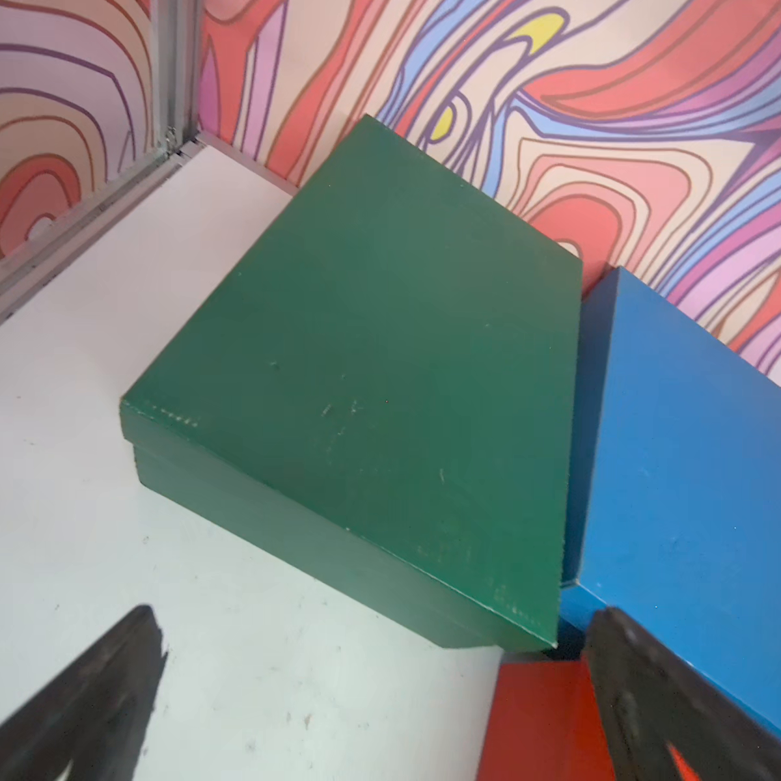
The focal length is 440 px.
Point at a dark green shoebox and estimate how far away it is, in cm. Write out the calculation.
Pixel: (347, 413)
Endpoints: (225, 279), (565, 509)
Size in pixels = √((565 - 225)² + (509 - 279)²) = 410 px
True size ≈ 24.9 cm
Distance = focal length × true size / size in pixels = 440 × 24.9 / 410 = 26.7 cm
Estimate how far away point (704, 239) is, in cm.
43.7
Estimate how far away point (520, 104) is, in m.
0.407
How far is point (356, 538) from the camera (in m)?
0.220
